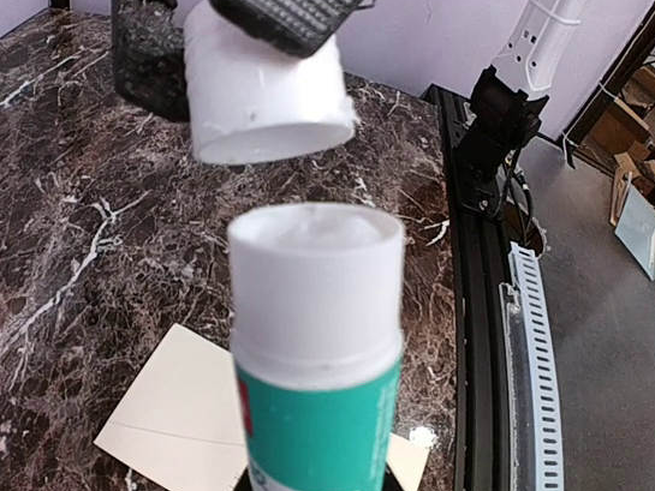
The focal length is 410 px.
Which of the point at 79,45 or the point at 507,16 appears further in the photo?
the point at 507,16

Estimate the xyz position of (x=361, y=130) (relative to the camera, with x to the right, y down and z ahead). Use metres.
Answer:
(0.044, -0.148, 0.516)

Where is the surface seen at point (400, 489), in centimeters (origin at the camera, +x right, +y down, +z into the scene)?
(1.6, 5.0, 7.4)

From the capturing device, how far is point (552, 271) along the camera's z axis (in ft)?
1.520

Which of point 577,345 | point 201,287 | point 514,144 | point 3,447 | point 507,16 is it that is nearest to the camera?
point 3,447

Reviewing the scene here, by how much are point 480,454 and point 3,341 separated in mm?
389

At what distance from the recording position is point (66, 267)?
0.948ft

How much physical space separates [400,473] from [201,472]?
0.144 metres

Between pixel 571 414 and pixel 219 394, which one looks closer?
pixel 219 394

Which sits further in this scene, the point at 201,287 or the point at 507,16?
the point at 507,16

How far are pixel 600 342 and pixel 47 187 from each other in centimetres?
62.9

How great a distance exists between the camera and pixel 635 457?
1.091 ft

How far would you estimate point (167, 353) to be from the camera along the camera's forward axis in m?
0.275

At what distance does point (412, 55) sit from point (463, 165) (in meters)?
0.256

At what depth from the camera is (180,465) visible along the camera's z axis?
0.231 metres

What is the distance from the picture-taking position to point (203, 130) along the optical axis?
0.169 feet

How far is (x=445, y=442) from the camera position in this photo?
0.975ft

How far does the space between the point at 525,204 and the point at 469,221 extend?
12.1cm

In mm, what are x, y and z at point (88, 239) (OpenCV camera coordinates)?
(-202, -6, 310)

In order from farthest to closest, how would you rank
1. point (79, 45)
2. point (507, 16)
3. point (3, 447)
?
point (507, 16), point (79, 45), point (3, 447)

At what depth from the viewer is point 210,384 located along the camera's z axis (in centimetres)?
27.1

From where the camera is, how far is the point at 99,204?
33.4 cm

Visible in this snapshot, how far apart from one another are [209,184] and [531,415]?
37.9 cm
